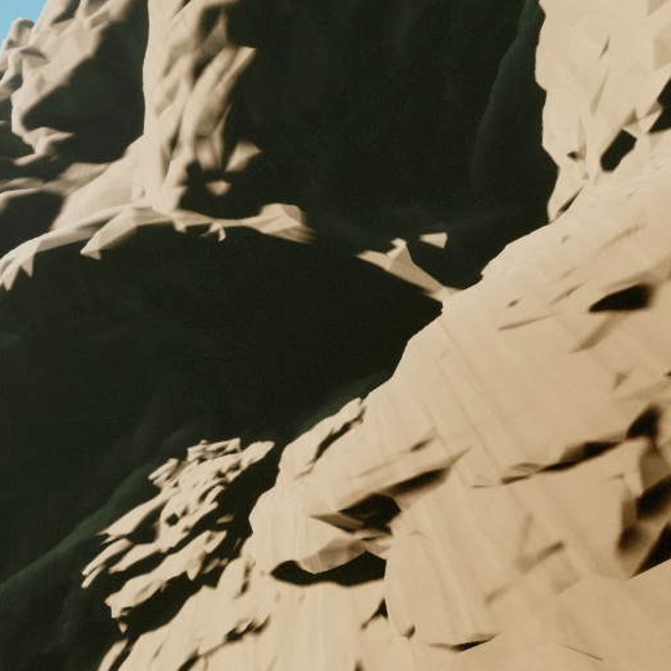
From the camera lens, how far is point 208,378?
21401 mm

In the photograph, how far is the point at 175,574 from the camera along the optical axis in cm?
1364

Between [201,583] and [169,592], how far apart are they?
5.17 ft

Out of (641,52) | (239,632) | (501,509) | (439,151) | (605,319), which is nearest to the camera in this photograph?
(501,509)

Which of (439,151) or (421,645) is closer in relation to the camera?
(421,645)

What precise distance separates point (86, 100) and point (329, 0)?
25066 millimetres

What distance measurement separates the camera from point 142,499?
17201mm

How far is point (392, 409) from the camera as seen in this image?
11.8 m

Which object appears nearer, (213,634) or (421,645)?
(421,645)

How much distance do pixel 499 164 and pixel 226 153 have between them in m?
13.8

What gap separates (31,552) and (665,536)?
24283 millimetres

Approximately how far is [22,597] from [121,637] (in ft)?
22.1

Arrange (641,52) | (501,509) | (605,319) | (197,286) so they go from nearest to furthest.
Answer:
(501,509), (605,319), (641,52), (197,286)

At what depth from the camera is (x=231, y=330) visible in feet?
69.2

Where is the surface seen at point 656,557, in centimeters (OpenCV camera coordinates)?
(531, 366, 697)

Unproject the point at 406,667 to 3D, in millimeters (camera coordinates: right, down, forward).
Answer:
(1508, 6975, 8998)

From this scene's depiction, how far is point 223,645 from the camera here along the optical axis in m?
11.9

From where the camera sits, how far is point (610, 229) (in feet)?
30.6

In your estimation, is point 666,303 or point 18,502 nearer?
point 666,303

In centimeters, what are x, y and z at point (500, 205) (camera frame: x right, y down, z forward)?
(779, -615, 1931)

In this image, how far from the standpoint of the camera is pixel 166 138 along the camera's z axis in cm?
2254

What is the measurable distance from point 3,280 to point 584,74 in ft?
86.5

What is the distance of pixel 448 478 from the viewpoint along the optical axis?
31.8 ft
